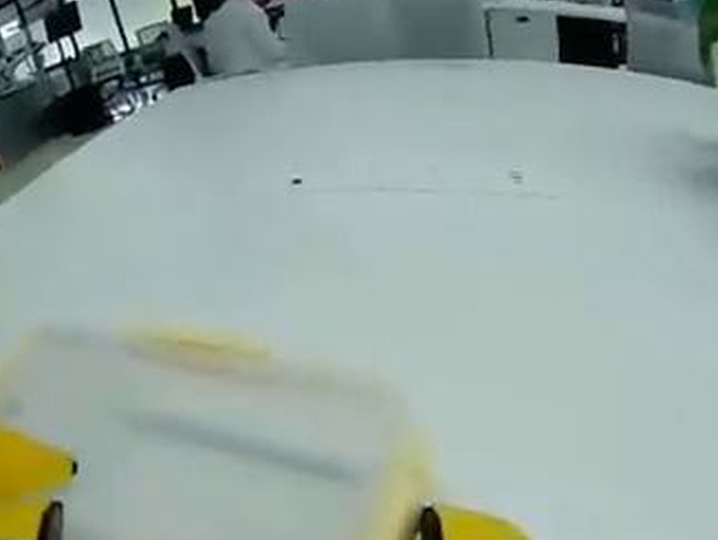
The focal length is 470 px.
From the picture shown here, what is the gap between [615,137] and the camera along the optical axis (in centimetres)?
48.9

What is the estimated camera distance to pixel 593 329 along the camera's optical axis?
251 mm

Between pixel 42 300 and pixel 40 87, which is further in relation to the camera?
pixel 40 87

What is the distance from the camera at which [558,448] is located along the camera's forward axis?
193mm

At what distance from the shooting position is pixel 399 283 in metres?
0.303

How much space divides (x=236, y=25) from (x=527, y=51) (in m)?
1.594

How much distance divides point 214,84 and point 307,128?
54.5 cm

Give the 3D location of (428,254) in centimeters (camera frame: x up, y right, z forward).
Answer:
(1.1, 5.0, 32.7)

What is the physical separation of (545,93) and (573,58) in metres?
2.189

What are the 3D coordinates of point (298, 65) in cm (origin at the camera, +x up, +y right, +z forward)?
(46.7, -11.7, 98.0)

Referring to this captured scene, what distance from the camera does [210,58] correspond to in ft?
7.139

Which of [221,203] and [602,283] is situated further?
[221,203]

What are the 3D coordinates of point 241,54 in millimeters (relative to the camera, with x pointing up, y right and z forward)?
(1106, -543, 2121)

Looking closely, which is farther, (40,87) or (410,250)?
(40,87)

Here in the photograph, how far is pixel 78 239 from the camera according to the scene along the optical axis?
1.348 ft

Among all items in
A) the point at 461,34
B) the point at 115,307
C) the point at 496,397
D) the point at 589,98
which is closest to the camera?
the point at 496,397

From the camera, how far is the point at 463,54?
2.954 feet

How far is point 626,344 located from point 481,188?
204 mm

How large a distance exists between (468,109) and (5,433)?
0.620 metres

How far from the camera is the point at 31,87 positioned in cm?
370.0

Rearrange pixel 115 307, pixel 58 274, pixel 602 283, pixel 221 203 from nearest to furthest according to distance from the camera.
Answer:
pixel 602 283 < pixel 115 307 < pixel 58 274 < pixel 221 203

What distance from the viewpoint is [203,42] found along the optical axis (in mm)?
2177

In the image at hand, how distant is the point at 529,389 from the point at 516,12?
2599 millimetres
